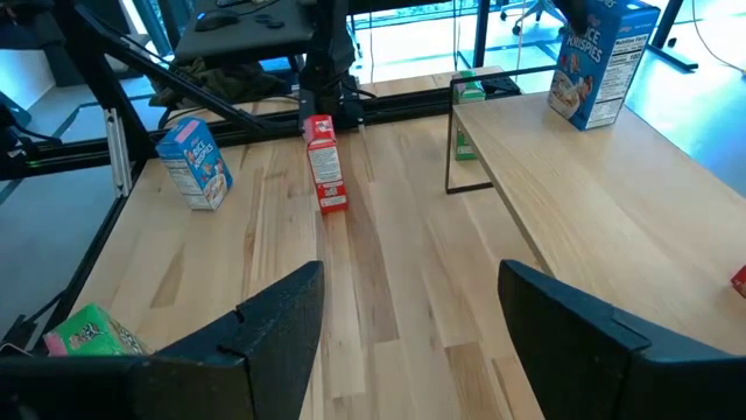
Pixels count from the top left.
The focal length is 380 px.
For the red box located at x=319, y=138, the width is 1.5 inches.
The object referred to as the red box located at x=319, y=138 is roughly 5.5 inches long.
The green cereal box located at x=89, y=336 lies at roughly 12.1 inches from the camera.
